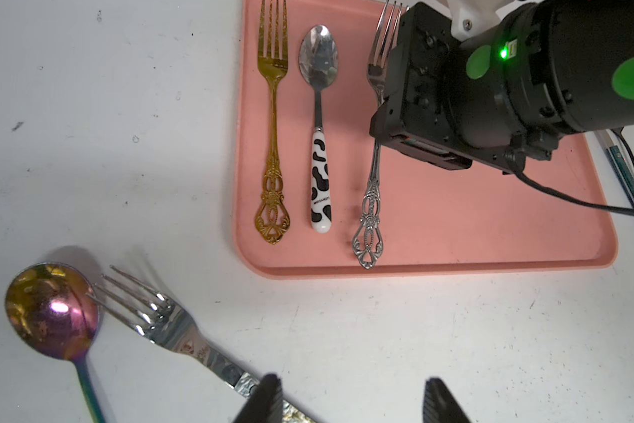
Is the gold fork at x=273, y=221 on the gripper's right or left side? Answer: Left.
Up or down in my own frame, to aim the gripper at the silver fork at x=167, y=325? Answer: Down.
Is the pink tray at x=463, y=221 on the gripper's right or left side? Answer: Right.
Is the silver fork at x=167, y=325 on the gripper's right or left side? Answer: Left.
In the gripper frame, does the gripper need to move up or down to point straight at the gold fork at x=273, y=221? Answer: Down.
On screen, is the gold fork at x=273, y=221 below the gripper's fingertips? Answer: No.
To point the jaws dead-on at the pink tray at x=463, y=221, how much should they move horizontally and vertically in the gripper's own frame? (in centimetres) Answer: Right 10 centimetres and down 7 centimetres.
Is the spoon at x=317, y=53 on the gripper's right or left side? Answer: Left.
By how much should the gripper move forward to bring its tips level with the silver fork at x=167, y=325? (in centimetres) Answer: 10 centimetres.
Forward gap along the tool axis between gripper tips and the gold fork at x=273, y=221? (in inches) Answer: 6 inches.
